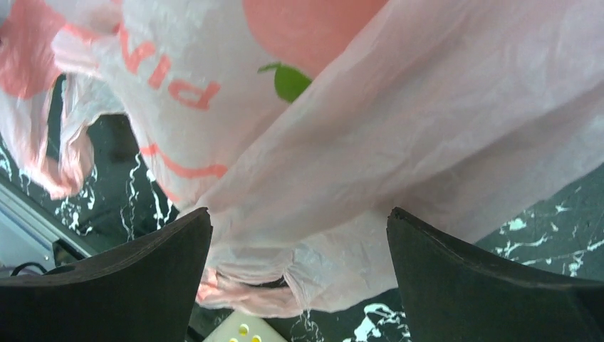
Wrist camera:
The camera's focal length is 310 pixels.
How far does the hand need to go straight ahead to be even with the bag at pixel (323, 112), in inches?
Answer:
The bag at pixel (323, 112) is 1.3 in ahead.
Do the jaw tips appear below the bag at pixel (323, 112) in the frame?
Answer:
Yes.
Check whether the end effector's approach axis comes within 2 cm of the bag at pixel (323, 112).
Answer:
no
